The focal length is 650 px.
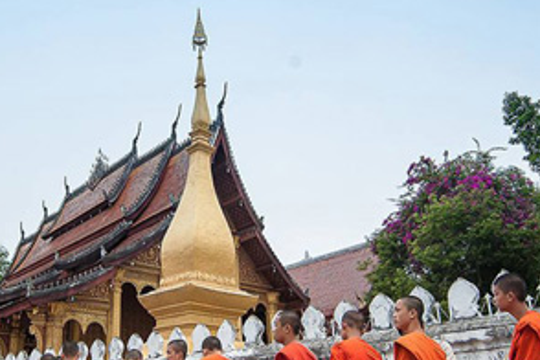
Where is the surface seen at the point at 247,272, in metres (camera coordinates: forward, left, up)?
(16.96, 0.62, -2.42)

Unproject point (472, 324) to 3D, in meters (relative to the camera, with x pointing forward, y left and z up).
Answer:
(4.16, -1.25, -0.90)

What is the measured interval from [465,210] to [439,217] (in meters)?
0.52

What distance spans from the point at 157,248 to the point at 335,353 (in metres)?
12.2

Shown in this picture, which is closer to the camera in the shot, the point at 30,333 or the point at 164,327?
the point at 164,327

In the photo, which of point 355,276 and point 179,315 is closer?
point 179,315

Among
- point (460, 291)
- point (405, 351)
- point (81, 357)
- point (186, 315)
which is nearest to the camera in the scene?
point (405, 351)

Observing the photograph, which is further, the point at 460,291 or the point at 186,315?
the point at 186,315

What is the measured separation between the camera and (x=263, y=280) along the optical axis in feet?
56.3

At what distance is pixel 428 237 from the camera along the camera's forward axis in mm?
13985

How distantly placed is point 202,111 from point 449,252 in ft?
28.7

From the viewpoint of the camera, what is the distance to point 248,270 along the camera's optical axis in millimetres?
17014

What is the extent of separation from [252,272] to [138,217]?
10.8 feet

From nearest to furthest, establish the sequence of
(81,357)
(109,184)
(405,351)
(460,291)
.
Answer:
(405,351) < (460,291) < (81,357) < (109,184)

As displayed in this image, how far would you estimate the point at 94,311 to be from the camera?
1454 cm

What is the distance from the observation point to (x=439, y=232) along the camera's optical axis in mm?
13851

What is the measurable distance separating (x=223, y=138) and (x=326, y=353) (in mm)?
11833

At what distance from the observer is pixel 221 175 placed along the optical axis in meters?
16.7

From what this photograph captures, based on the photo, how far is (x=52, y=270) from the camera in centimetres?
1576

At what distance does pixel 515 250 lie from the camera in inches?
528

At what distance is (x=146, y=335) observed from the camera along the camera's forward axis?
1693 cm

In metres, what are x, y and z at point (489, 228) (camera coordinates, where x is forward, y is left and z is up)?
(13.19, -4.28, -0.96)

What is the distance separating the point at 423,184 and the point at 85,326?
8.63 metres
